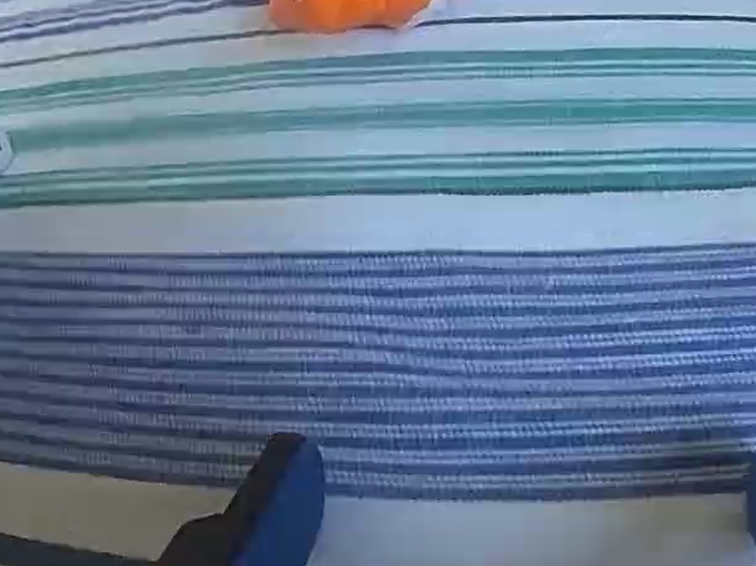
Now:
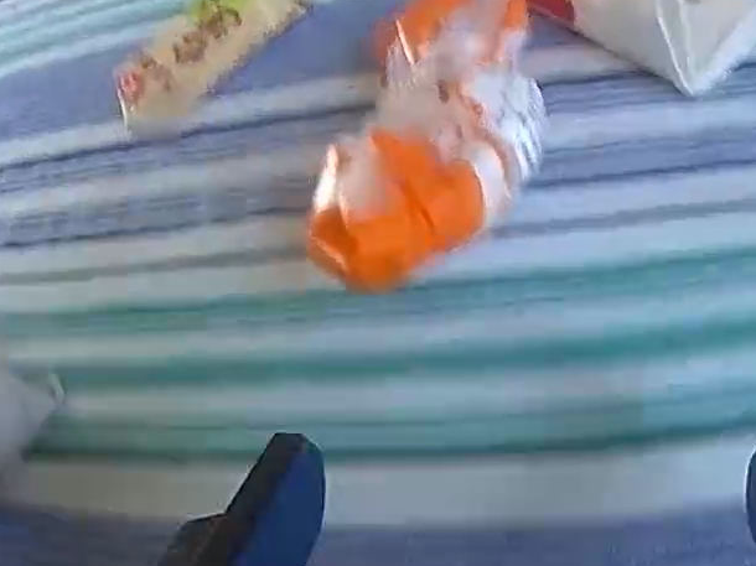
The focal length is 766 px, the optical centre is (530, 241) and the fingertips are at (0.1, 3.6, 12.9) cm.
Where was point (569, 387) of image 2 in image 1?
[512, 140]
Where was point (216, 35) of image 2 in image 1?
out of view
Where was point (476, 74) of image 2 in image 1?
out of view
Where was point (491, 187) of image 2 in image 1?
out of view
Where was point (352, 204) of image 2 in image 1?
out of view
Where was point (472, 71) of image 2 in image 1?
out of view
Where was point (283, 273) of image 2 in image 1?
[241, 48]
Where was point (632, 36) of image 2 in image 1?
out of view
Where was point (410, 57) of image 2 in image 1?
out of view
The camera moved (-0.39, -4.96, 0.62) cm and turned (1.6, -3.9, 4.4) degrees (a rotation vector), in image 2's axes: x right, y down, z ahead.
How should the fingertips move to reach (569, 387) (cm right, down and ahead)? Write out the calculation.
In image 1: (512, 140)
Lens distortion: small
With the camera's turn undone = (512, 140) rotated by (-1.6, 3.9, -4.4) degrees = (557, 161)
Shift in y = 161 - 387 = -226 px
Pixels from centre = 161 - 241 = -80 px
Depth = (focal length × move down - pixels from centre × move ahead) / shift = (766 × (-4.96) - (-80) × 0.62) / (-226) = (-3799.36 - (-49.6)) / (-226) = -3749.76 / (-226) = 16.6 cm
Right of the camera = (x - centre x) × depth / focal length = (569 - 530) × 16.6 / 766 = 0.8 cm
Down from the camera = (y - centre y) × depth / focal length = (387 - 241) × 16.6 / 766 = 3.2 cm
From the fingertips = (right, down, depth) - fingertips = (0.8, 3.2, 16.6) - (0.1, 3.6, 12.9) = (0.7, -0.4, 3.7) cm
Would the fingertips close on that exact spot? no
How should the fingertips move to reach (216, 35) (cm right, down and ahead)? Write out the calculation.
In image 1: out of view, so can't triangulate
Depth by eye ≈ 24.3 cm
Right of the camera ≈ -10.9 cm
Down from the camera ≈ -7.1 cm
From the fingertips = (right, down, depth) - fingertips = (-10.9, -7.1, 24.3) - (0.1, 3.6, 12.9) = (-11.0, -10.7, 11.4) cm
Would the fingertips close on that exact spot? no
